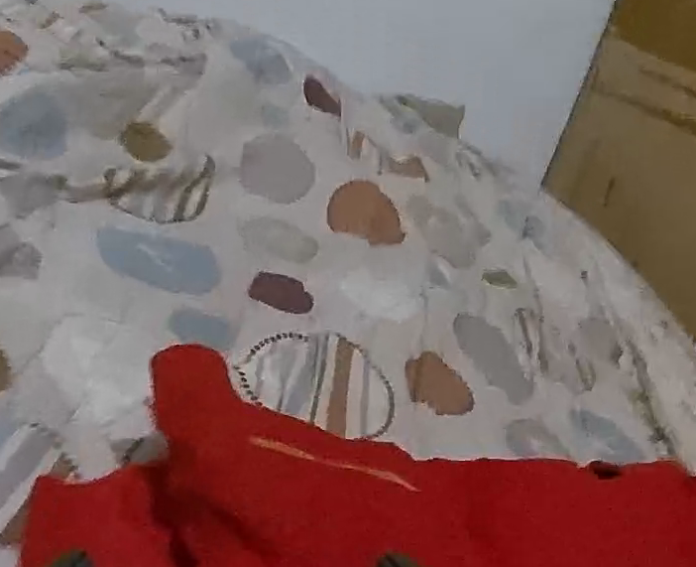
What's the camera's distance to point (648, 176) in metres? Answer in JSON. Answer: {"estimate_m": 1.35}
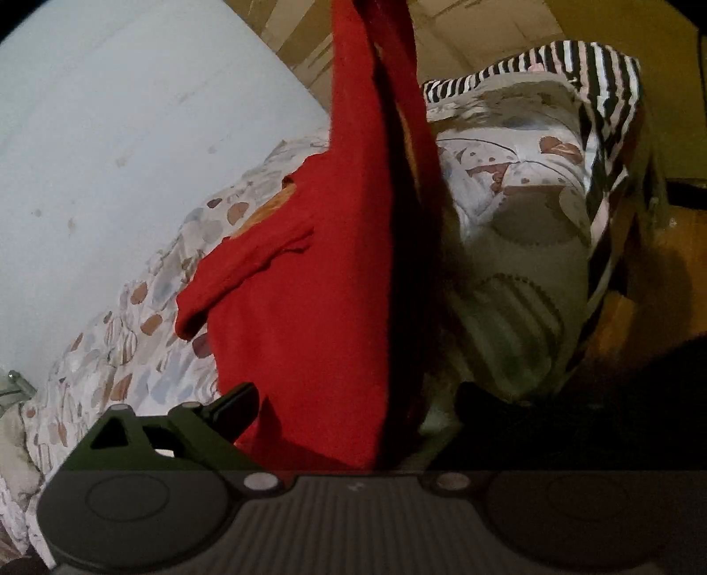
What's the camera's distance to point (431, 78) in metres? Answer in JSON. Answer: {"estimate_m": 0.91}
